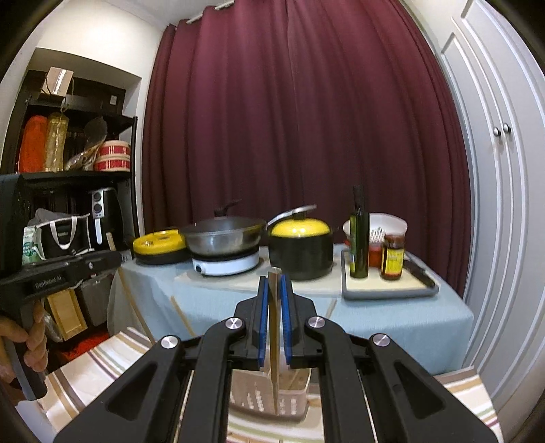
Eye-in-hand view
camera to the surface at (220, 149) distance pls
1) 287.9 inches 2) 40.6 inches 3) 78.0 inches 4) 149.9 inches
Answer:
2) 40.6 inches
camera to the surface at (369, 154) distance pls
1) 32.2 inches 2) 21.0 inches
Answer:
1) 32.2 inches
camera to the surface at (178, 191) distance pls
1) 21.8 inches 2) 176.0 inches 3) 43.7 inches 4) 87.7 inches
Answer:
3) 43.7 inches
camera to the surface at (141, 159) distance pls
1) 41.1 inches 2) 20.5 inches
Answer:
1) 41.1 inches
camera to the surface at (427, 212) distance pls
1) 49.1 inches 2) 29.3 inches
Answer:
2) 29.3 inches
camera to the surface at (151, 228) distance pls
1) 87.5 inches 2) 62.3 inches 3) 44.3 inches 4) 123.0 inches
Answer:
3) 44.3 inches
